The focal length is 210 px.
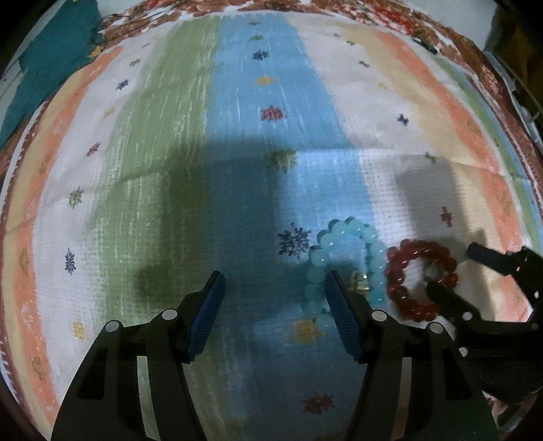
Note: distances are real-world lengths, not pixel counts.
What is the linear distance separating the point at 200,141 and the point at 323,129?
10.1 centimetres

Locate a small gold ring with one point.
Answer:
(360,283)

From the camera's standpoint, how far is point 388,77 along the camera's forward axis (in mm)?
201

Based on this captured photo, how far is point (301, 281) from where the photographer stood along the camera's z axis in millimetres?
125

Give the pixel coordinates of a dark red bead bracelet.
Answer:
(397, 282)

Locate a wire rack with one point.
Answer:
[523, 85]

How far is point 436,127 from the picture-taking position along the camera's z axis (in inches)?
7.00

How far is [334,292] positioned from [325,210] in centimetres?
5.8

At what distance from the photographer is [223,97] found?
16.7 cm

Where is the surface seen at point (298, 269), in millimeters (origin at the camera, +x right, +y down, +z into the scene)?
(14, 28, 127)

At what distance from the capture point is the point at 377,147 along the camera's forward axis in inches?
6.14

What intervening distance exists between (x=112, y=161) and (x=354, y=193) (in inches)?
8.07

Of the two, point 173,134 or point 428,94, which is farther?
point 428,94

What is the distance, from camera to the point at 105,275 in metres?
0.111

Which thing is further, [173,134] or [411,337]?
[173,134]

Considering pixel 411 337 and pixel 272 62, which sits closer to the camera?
pixel 411 337

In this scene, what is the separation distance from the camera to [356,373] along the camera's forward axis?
0.353 ft

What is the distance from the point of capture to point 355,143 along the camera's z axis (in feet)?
0.511

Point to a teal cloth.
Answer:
[51, 64]

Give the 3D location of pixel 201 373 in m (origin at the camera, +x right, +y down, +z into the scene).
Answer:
(-0.046, 0.094, 0.100)

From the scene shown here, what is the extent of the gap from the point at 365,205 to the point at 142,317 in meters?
0.172

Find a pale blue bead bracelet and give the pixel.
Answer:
(339, 231)
